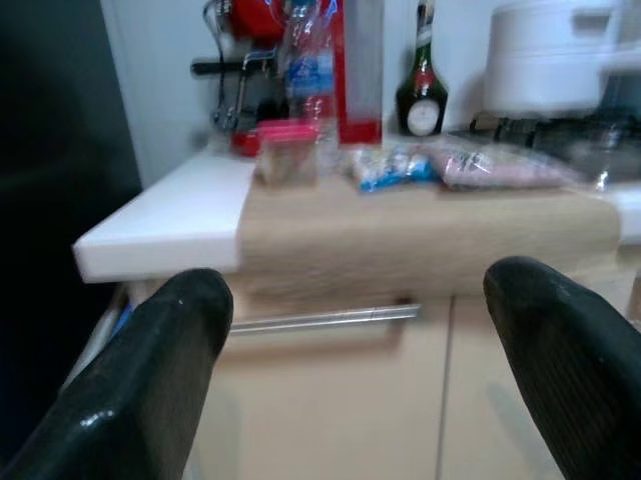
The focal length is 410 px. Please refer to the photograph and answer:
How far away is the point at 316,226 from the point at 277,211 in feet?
0.151

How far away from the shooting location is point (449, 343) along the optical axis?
0.407m

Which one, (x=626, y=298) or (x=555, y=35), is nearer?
(x=626, y=298)

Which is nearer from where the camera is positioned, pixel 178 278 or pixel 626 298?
pixel 178 278

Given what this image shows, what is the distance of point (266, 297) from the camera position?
0.354 metres

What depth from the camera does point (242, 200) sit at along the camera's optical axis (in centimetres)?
39.9

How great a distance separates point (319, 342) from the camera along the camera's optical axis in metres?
0.387

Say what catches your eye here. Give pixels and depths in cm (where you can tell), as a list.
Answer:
- red carton [362, 71]: 60.7 cm
- dark bottle [423, 85]: 72.4 cm
- water bottle [309, 81]

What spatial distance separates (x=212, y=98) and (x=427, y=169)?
0.554 m

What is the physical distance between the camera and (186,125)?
83.0cm

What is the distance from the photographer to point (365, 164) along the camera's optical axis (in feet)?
1.405

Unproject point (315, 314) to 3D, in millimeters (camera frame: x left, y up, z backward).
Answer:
(4, -68, -371)

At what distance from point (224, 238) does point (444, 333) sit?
0.764 feet

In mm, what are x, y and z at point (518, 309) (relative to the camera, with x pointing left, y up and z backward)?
(-42, -15, -85)

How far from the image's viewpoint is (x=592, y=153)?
49.3cm

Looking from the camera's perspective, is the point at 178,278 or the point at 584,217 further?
the point at 584,217

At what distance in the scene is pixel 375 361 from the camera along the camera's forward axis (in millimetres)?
405

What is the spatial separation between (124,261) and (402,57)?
66.1 cm
